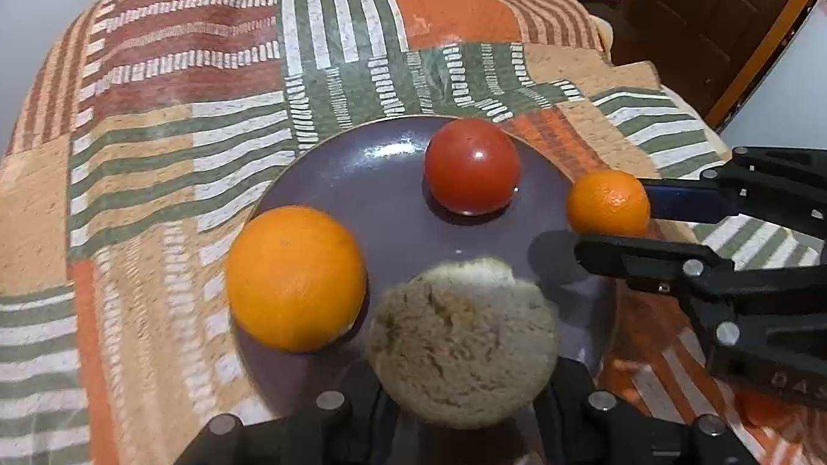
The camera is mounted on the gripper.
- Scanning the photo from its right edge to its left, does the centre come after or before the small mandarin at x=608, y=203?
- After
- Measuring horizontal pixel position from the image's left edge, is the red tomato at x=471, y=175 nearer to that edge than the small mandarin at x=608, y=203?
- Yes
